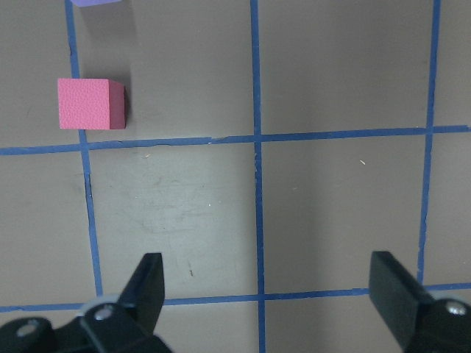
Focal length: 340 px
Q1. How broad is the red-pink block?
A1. Around 76 mm across.

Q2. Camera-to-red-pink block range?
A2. 406 mm from the camera.

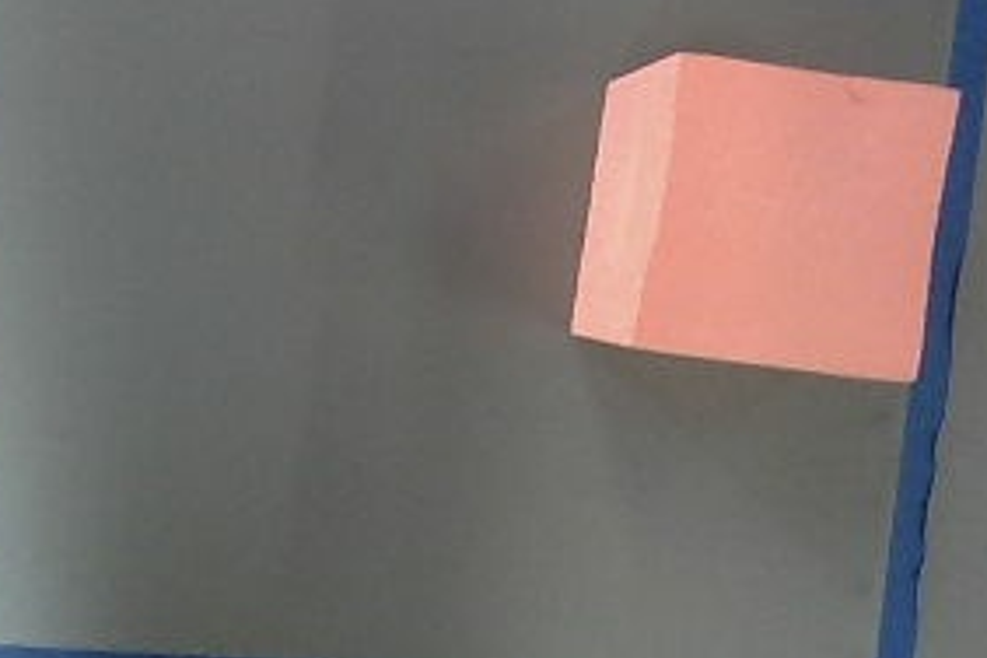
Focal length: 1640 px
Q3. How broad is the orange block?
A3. Around 76 mm across.

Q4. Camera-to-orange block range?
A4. 332 mm from the camera.

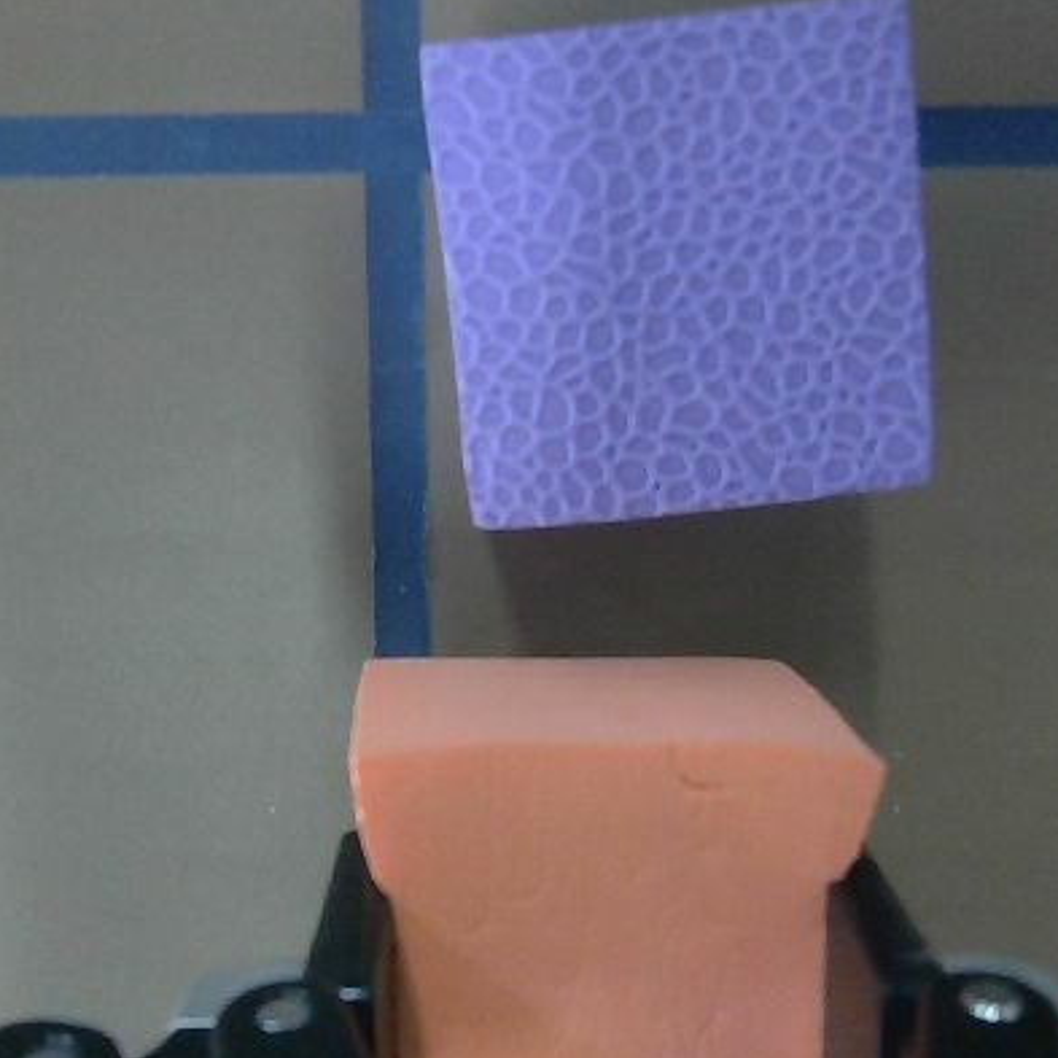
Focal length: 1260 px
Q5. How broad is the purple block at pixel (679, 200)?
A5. Around 58 mm across.

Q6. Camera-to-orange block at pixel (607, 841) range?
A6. 143 mm from the camera.

